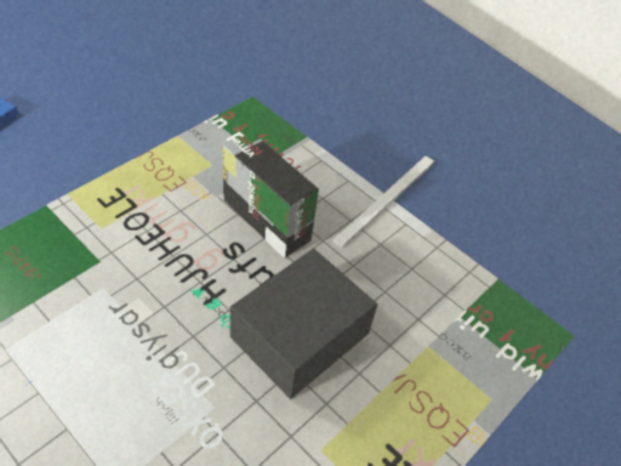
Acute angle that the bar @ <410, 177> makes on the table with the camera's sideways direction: 50°
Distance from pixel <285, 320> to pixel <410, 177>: 19.9 centimeters
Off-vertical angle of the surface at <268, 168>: 90°
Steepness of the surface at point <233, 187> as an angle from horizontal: 90°
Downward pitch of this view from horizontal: 50°
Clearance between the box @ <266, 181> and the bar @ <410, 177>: 1.6 centimeters
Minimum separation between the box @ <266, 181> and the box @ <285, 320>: 2.5 centimeters
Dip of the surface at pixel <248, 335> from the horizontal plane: 90°
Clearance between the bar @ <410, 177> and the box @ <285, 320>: 3.9 centimeters
